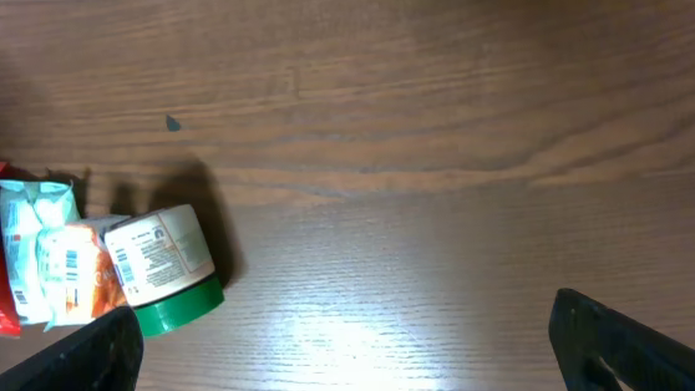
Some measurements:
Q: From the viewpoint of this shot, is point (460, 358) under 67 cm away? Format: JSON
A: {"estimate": true}
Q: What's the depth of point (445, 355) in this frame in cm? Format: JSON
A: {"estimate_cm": 32.2}
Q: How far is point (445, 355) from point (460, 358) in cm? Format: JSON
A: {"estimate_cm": 1.1}
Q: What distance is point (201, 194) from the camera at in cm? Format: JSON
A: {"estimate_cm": 33.8}
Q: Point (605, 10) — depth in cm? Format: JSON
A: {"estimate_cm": 28.7}
